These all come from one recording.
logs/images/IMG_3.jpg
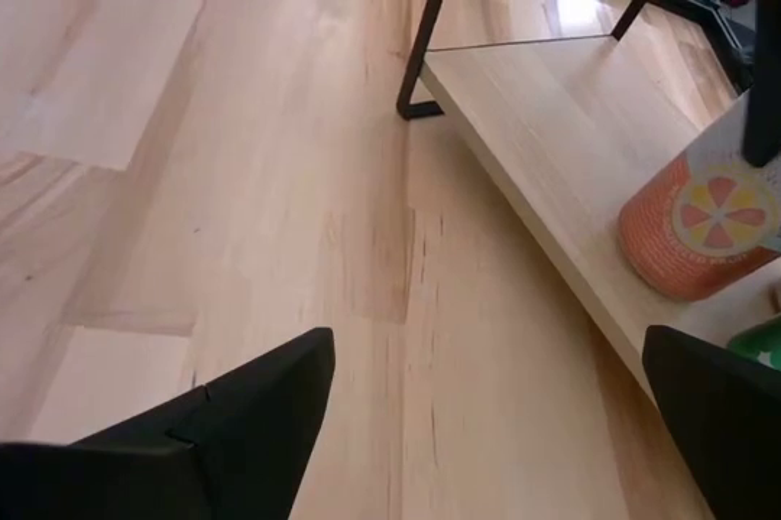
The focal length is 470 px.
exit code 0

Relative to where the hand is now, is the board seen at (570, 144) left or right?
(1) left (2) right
2

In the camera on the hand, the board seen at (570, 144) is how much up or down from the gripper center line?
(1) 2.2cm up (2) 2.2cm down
1

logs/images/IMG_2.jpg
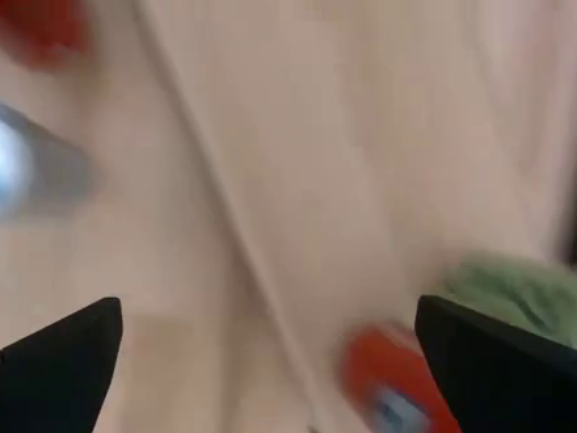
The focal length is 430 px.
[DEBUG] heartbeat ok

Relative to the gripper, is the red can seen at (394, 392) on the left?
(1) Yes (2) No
2

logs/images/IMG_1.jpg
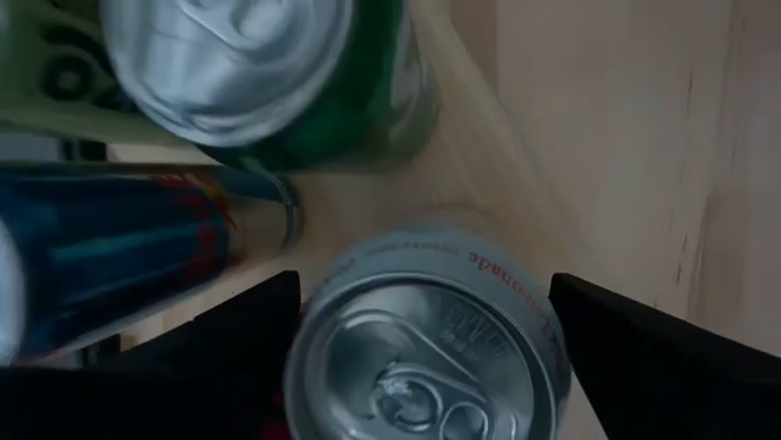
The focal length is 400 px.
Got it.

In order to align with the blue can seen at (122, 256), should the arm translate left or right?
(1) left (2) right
1

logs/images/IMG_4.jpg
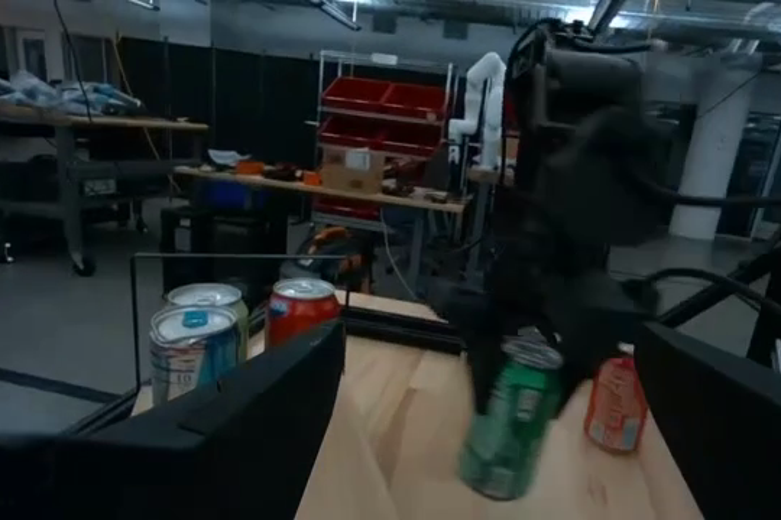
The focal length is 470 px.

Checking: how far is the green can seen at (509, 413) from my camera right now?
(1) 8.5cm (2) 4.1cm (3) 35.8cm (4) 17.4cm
3

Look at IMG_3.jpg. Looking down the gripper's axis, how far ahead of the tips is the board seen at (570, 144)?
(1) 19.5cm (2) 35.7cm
1

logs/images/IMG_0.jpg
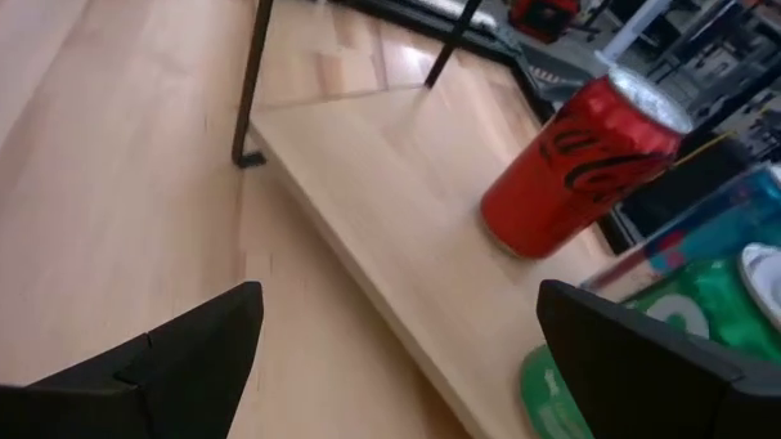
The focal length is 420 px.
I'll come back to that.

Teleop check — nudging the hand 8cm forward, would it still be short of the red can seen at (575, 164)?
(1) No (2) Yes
2

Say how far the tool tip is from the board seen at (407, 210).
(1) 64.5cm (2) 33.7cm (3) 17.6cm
3

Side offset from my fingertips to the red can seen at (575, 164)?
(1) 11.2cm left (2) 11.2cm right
2

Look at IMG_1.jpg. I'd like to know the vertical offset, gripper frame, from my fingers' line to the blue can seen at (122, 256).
1.2cm up

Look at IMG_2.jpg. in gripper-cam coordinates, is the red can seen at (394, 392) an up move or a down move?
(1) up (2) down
2

